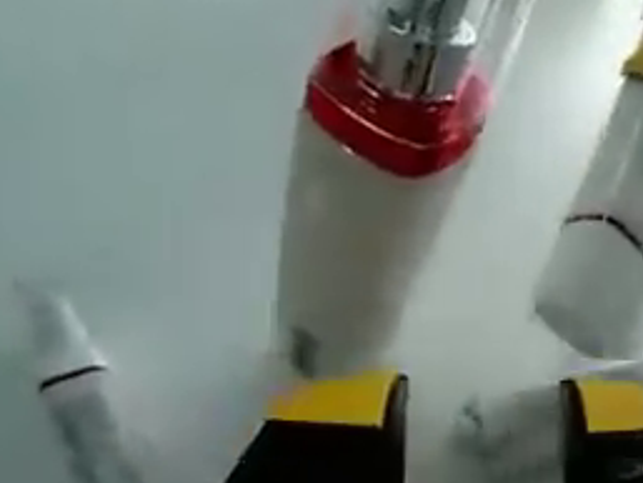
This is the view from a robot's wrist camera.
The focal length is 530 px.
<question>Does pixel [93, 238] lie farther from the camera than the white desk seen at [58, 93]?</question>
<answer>No.</answer>
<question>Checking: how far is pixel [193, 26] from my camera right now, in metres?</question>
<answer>Around 0.366 metres.</answer>
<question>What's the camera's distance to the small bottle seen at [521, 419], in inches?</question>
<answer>Around 6.8 inches.</answer>
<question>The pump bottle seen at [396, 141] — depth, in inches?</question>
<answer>Around 4.4 inches.</answer>
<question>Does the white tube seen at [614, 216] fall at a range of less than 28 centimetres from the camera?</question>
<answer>Yes.</answer>
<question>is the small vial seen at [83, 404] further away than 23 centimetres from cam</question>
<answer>No.</answer>
